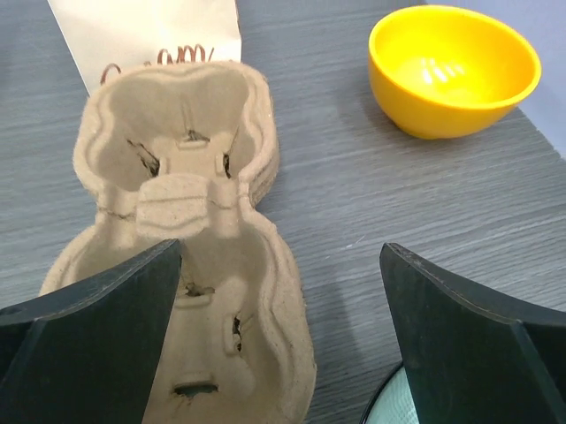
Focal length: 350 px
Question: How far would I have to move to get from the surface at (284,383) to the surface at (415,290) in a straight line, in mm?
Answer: about 57 mm

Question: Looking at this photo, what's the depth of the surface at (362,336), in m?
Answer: about 0.190 m

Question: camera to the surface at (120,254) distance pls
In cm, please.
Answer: about 15.7 cm

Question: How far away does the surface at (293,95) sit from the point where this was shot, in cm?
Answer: about 29.2 cm

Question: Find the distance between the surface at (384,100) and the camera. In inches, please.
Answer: about 9.3 in

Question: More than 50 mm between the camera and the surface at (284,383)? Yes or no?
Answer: yes

